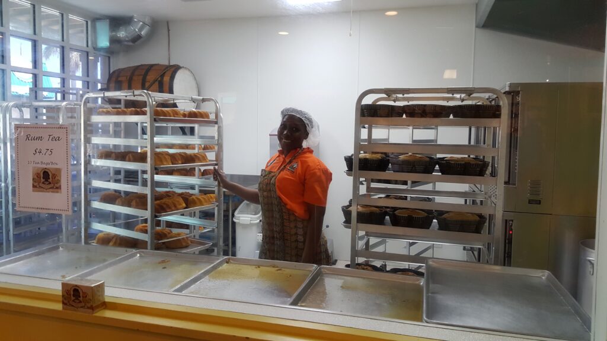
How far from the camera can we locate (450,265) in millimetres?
1399

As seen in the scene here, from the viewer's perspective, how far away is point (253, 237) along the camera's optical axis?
2.03m

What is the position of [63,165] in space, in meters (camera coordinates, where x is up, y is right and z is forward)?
(0.02, -0.89, 1.54)

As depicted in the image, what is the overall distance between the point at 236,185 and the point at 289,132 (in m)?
0.43

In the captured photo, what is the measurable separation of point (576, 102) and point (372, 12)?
32.7 inches

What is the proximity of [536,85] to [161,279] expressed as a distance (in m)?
1.51

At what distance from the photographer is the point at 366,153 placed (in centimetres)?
205

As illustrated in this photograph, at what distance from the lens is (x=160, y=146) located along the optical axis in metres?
2.33

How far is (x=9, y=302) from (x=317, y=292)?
34.8 inches

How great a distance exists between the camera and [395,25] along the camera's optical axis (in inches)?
68.6

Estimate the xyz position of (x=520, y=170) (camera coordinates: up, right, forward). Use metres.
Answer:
(0.00, 0.87, 1.67)

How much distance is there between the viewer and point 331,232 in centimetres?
201

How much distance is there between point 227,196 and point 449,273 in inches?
47.7

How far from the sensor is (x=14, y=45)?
1705 millimetres

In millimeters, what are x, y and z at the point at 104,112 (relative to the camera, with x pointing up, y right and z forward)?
(275, -948, 1981)

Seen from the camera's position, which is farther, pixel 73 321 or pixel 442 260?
pixel 442 260

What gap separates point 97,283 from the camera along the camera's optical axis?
3.73 ft

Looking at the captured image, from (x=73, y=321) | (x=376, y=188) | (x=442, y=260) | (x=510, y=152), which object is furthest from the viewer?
(x=376, y=188)

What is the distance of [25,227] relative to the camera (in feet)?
6.21

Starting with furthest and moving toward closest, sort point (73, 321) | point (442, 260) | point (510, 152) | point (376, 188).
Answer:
1. point (376, 188)
2. point (510, 152)
3. point (442, 260)
4. point (73, 321)

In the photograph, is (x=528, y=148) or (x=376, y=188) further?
(x=376, y=188)

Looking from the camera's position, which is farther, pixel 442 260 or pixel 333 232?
pixel 333 232

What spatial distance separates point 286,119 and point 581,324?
1317mm
